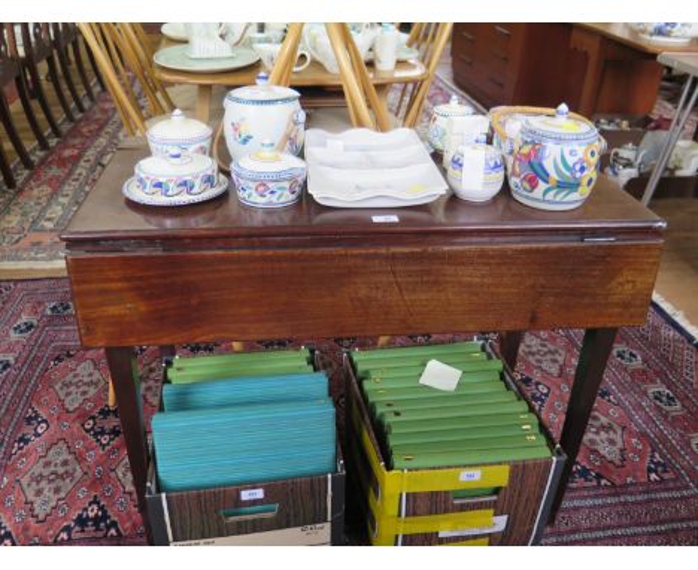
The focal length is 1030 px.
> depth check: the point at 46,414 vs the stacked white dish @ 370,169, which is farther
The more distant is the point at 46,414.
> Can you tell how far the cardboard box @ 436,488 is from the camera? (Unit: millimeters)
Somewhere near 1655 mm.
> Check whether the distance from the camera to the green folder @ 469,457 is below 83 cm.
no
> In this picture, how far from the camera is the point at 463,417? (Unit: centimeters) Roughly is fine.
I'd say 176 cm.
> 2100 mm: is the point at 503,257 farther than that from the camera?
no
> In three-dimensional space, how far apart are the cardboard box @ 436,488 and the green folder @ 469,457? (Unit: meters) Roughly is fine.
Best guess: 0.07 m.
